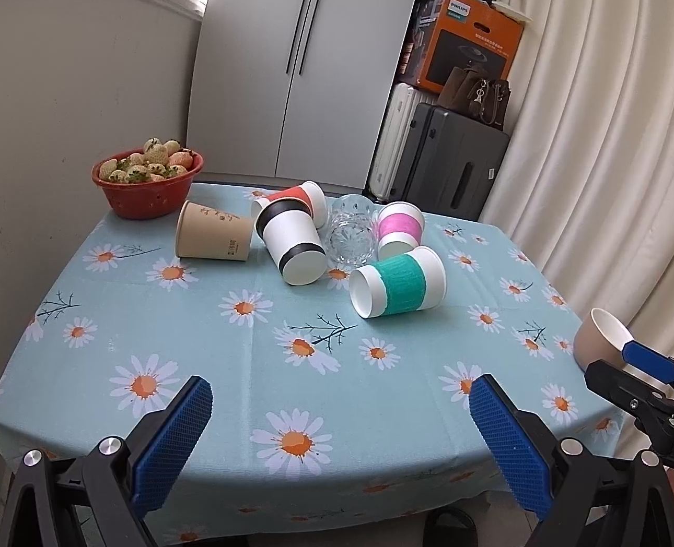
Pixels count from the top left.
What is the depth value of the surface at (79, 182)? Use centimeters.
62.5 centimeters.
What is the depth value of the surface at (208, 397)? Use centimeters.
10.5 centimeters.
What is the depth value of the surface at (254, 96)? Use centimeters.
139.7 centimeters.
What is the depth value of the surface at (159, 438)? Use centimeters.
7.0 centimeters.
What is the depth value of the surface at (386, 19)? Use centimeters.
122.2 centimeters.
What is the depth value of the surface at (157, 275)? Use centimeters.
33.3 centimeters.
